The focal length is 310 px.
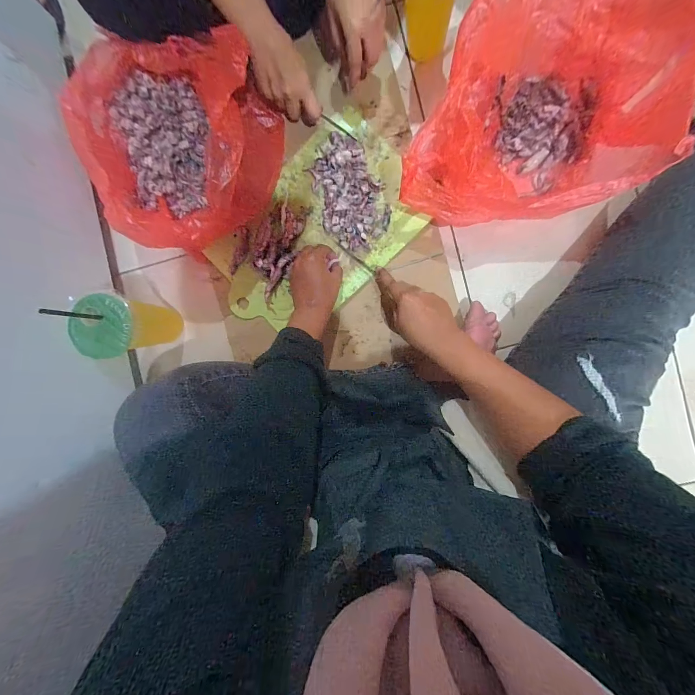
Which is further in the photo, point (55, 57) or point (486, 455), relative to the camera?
point (55, 57)

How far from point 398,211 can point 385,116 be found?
16.5cm

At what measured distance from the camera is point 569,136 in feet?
1.649

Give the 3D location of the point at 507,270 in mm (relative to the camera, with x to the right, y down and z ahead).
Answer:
(275, -133, 541)

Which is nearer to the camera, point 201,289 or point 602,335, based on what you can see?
point 602,335

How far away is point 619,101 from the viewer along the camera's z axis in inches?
16.89

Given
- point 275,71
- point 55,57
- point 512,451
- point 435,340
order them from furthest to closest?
point 55,57
point 275,71
point 435,340
point 512,451

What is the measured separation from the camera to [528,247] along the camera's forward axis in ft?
1.799

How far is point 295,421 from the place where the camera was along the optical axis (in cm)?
40.2

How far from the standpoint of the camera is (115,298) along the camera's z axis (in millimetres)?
419

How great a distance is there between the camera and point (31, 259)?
40.4cm

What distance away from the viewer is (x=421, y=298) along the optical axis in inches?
17.81

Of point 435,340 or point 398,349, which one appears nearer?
point 435,340

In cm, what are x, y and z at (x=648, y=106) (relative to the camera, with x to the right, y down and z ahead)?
(37.8, -30.2, 39.5)

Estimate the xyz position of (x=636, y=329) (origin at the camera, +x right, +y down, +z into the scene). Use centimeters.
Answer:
(35.5, -2.2, 38.6)

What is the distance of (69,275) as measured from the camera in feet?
1.499

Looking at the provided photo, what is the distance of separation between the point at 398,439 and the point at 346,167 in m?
0.433

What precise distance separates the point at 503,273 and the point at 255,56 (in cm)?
50.2

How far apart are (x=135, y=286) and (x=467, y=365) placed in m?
0.592

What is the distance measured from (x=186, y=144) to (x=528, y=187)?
1.781ft

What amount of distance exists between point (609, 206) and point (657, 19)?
0.230 m

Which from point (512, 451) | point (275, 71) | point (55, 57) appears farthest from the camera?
point (55, 57)

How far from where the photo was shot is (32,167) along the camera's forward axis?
428 millimetres
